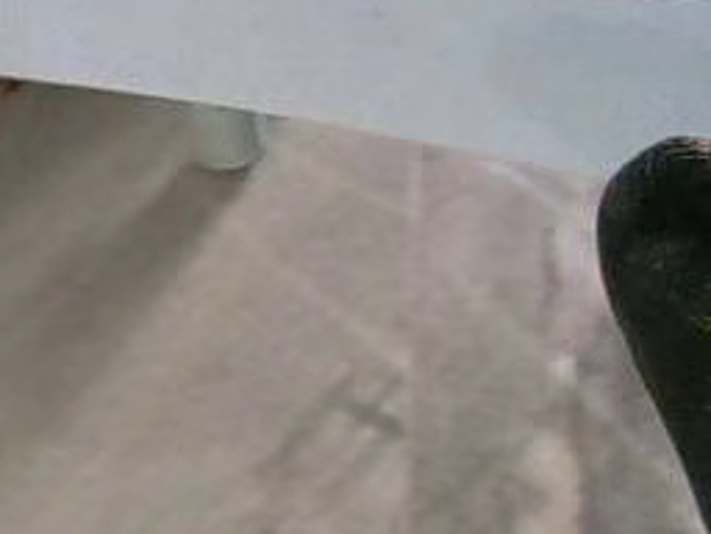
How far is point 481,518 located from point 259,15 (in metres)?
0.803

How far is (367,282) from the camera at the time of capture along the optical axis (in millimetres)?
1153

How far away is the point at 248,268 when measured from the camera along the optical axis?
1.177 m

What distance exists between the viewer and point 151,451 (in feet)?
3.392

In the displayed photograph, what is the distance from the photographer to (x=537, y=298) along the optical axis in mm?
1119

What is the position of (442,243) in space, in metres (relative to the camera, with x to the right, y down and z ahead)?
(0.085, -0.026, 1.181)

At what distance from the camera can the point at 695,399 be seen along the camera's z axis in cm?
9.2

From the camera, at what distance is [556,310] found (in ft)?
3.640

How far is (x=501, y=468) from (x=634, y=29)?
33.00 inches

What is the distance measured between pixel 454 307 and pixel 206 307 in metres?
0.242

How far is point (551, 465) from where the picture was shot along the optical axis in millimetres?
999

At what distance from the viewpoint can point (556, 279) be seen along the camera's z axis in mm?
1134

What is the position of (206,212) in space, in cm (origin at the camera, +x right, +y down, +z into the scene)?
(-16.4, -5.9, 123.8)

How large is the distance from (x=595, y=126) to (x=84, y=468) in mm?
897

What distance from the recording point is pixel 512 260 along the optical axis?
1.156 m

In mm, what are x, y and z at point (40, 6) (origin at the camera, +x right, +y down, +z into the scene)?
(-68, -56, 235)
